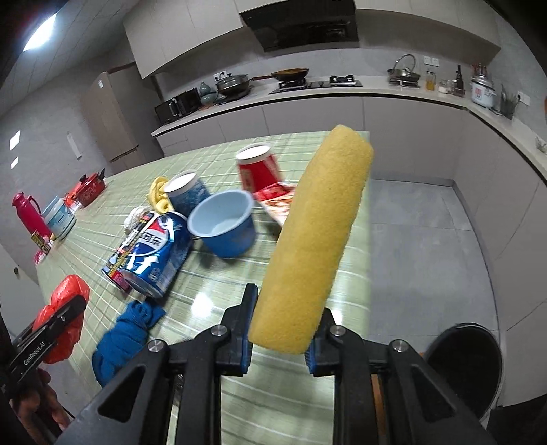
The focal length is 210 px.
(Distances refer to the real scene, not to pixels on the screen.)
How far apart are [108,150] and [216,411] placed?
2952 millimetres

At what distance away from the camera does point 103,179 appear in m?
0.855

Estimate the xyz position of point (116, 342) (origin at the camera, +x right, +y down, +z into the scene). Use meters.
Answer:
(-0.169, 0.113, 0.154)

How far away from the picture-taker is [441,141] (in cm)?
111.0

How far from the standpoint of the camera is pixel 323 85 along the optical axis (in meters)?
1.253

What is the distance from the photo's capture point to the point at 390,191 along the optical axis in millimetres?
1492

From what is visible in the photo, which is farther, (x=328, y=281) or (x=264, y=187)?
(x=264, y=187)

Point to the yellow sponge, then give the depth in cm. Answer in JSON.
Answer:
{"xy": [318, 246], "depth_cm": 7.2}

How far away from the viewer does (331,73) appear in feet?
4.708

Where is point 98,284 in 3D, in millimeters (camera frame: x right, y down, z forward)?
(-330, 91, 280)

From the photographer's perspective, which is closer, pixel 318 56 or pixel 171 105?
pixel 318 56

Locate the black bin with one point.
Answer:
(465,363)

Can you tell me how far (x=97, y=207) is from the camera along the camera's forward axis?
57.4cm

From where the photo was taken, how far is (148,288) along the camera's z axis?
0.198m

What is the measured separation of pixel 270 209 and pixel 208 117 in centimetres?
177.7

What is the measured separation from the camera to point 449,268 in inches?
36.84

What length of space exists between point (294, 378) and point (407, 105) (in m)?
1.629

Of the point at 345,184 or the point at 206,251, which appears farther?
the point at 206,251

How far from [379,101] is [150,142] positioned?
227.7 centimetres
